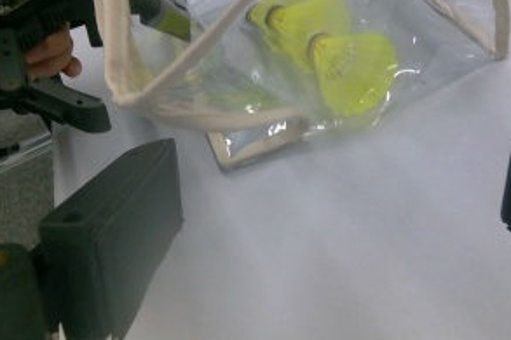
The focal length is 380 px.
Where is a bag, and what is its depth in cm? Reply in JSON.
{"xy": [283, 27], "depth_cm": 31.4}
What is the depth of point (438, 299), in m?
0.21
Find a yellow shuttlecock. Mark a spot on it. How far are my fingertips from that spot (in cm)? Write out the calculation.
Where the fingertips would meet: pixel (336, 159), depth ≈ 11.2 cm
Yellow shuttlecock: pixel (354, 58), depth ≈ 28.7 cm
Ahead = object depth - fingertip depth = 28.7 - 11.2 = 17.5 cm
Right of the fingertips ≈ 2.8 cm
Down from the fingertips ≈ -6.4 cm
Straight-line distance = √(ahead² + right² + down²) = √(17.5² + 2.8² + (-6.4)²) = 18.8 cm
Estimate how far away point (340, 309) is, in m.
0.21
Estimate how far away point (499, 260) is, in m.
0.21
